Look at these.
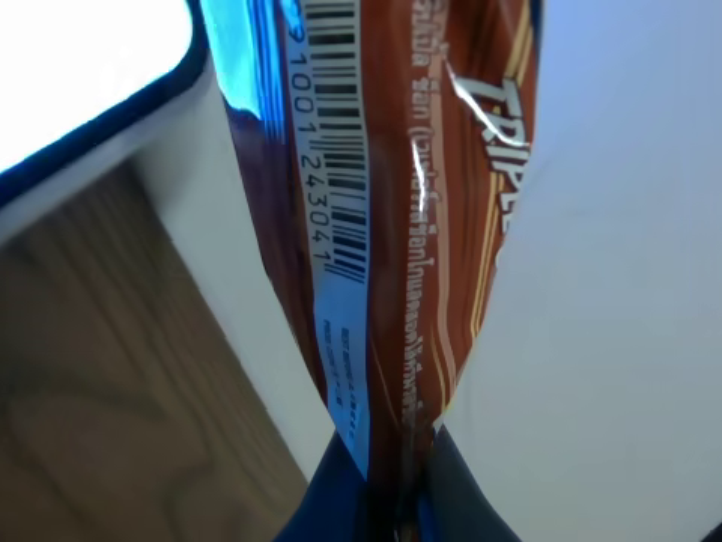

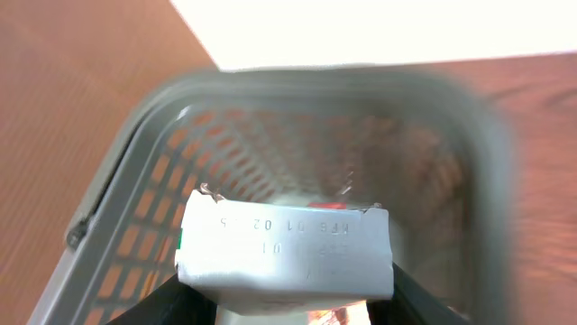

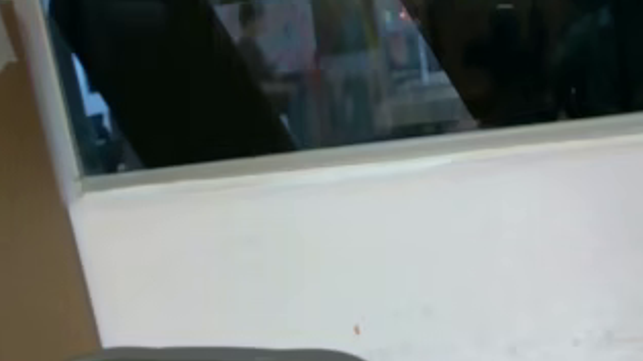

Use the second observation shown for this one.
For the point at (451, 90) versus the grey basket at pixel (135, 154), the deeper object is the grey basket at pixel (135, 154).
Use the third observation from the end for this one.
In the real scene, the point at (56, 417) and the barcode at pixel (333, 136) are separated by 8.1 inches, point to point.
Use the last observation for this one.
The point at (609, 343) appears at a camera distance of 27.9 inches.
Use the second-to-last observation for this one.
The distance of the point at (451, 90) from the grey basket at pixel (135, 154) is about 10.3 inches.
